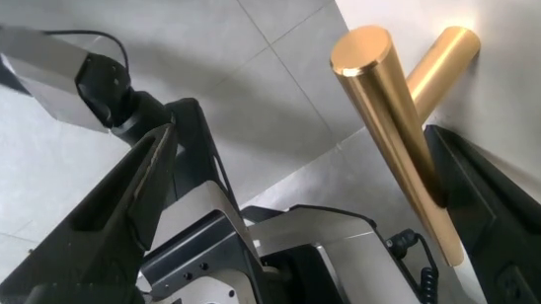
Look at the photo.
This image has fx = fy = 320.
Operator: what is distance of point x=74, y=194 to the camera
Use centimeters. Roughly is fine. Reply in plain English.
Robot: From where the picture was taken, point x=74, y=194 is about 72 centimeters away.
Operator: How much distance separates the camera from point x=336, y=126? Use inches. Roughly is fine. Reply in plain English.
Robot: Seen from the camera, point x=336, y=126 lies at a depth of 34 inches.
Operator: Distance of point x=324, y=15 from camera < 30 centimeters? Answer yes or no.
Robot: no
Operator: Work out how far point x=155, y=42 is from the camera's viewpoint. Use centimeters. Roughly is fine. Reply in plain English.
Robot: The depth of point x=155, y=42 is 59 centimeters.
